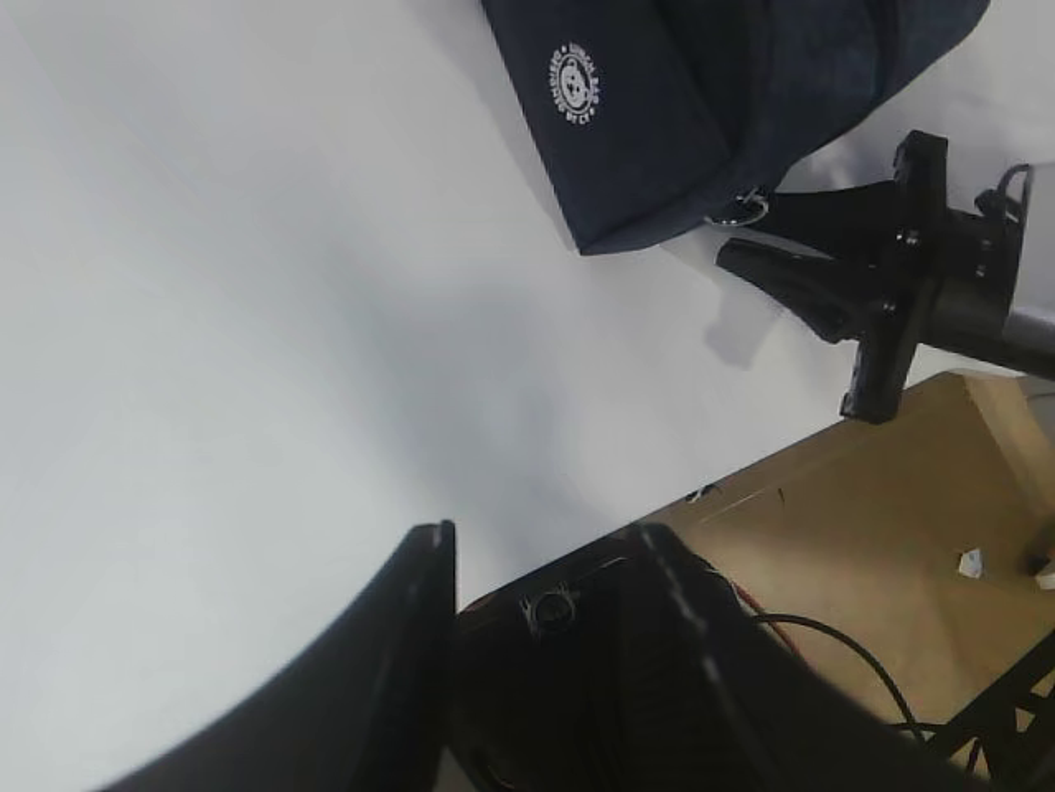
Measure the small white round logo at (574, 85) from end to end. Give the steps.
Real size ≈ 3.6 cm
Opposite edges: (574, 43), (574, 122)
Size in pixels = 122 − 43 = 79 px
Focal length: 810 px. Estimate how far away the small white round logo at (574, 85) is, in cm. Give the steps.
Depth = focal length × real size / size in pixels = 810 × 3.6 / 79 = 36.9 cm
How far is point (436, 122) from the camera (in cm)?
43.1
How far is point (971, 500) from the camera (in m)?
1.386
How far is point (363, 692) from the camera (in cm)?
7.5
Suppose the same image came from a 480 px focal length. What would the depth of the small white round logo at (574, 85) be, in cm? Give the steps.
Depth = focal length × real size / size in pixels = 480 × 3.6 / 79 = 21.9 cm
